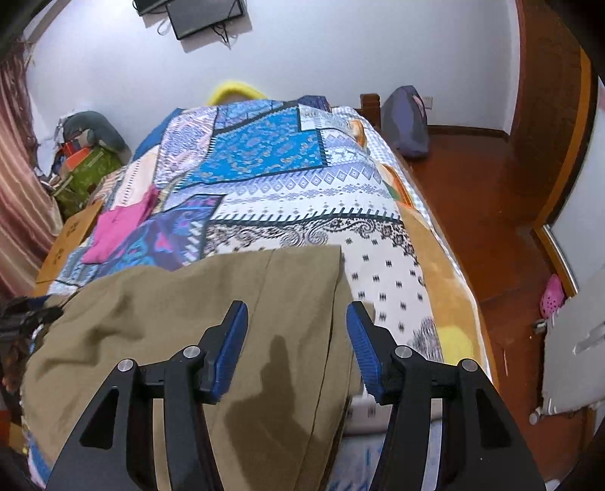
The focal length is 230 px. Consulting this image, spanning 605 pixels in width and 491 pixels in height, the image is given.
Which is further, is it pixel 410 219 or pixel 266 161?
pixel 266 161

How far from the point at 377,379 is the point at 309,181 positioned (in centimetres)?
27.9

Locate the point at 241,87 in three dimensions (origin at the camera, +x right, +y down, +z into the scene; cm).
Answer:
(-31.9, -96.5, 111.2)

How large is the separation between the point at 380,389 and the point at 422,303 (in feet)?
0.504

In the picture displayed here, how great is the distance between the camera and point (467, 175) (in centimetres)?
104.2

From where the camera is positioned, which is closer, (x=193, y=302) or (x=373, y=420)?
(x=373, y=420)

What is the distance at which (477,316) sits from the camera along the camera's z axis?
194mm

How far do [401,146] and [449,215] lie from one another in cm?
47.3

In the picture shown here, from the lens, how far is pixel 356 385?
0.137m

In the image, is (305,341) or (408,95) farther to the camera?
(408,95)

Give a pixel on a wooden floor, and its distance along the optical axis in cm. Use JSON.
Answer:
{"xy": [483, 211], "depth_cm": 88.1}

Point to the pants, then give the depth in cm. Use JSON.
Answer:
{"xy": [181, 313], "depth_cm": 17.2}

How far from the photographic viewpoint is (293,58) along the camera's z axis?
1001 millimetres

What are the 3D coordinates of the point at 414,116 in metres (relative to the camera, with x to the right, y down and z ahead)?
(0.680, -0.760, 1.043)

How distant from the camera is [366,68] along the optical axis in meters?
1.035

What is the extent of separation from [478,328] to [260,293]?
0.756 ft

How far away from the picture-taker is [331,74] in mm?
1082

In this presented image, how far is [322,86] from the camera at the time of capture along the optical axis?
45.09 inches

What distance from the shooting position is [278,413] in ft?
0.390

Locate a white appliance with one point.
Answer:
[574,351]
